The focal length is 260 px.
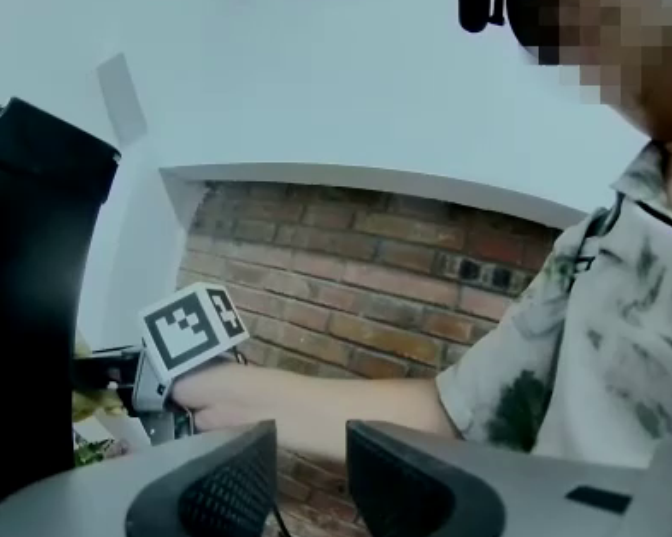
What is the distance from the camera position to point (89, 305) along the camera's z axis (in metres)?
0.475

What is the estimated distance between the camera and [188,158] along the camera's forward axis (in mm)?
536

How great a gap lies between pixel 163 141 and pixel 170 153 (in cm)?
5.0

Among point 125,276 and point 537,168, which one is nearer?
point 537,168

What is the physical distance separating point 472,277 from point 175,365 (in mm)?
517

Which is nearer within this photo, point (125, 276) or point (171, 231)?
point (125, 276)

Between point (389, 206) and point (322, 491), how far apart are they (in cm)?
66.8

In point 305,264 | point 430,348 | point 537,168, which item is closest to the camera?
point 537,168

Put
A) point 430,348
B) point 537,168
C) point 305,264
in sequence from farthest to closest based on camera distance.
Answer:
point 305,264
point 430,348
point 537,168

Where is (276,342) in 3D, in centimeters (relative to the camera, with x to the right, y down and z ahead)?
(-13.7, 17.1, 56.5)

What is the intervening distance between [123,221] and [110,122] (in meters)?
0.326

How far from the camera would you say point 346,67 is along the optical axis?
0.459m

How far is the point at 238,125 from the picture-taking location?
499 millimetres

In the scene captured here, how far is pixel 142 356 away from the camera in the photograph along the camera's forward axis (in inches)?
6.87

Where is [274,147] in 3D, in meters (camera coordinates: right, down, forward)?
(-0.116, -0.237, 0.474)

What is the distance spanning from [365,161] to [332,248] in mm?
209

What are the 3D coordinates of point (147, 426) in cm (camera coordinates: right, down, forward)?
(-17.5, 14.7, 17.8)

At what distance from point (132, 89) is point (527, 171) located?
85.3 centimetres

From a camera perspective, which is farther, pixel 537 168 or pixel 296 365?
pixel 296 365

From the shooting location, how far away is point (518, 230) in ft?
1.585

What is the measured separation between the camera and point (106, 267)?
49.1 centimetres

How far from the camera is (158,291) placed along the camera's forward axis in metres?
0.621

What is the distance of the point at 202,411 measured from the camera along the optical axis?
0.198 m
